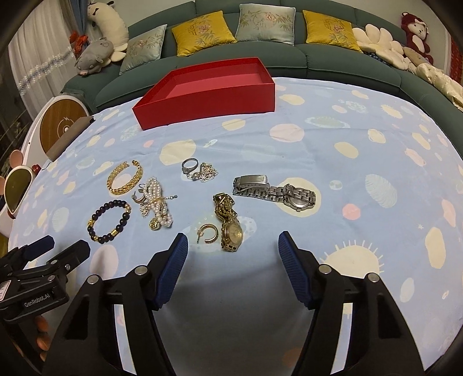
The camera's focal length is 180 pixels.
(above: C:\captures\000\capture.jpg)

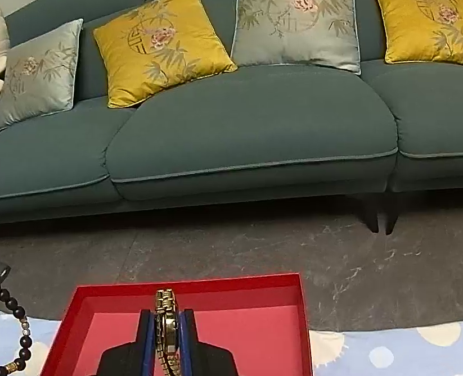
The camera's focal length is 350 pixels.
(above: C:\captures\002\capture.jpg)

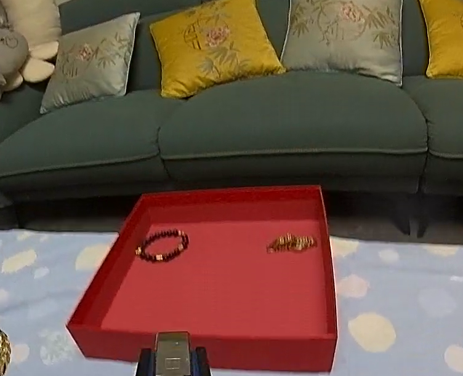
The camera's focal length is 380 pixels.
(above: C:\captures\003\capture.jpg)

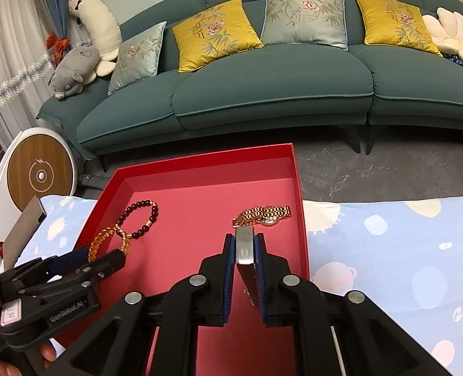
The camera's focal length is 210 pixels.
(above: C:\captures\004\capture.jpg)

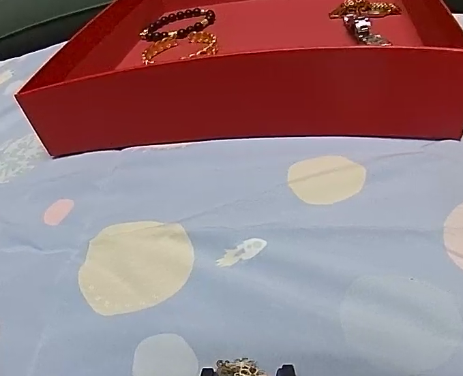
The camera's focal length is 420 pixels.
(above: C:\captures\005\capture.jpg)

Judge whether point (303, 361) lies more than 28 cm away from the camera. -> no
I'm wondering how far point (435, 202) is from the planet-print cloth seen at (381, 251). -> about 3.6 cm
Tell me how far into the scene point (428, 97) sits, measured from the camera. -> about 17.4 cm
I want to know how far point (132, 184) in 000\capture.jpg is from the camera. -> about 20.3 cm
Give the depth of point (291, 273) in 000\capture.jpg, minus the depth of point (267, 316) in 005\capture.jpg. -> -5.0 cm
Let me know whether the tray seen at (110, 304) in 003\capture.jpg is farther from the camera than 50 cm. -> no
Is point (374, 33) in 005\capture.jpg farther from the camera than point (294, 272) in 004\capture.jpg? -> yes
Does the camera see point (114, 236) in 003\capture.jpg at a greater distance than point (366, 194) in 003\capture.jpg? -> no
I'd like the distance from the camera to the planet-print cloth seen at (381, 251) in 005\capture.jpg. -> about 14.8 cm
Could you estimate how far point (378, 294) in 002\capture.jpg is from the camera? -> about 76.9 cm
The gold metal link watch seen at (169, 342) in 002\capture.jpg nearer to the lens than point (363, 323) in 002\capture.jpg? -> yes
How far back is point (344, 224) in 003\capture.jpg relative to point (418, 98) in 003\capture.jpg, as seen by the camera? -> about 17.5 cm
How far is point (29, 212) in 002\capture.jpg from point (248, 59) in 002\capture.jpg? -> about 83.7 cm
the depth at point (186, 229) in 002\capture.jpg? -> about 108.3 cm
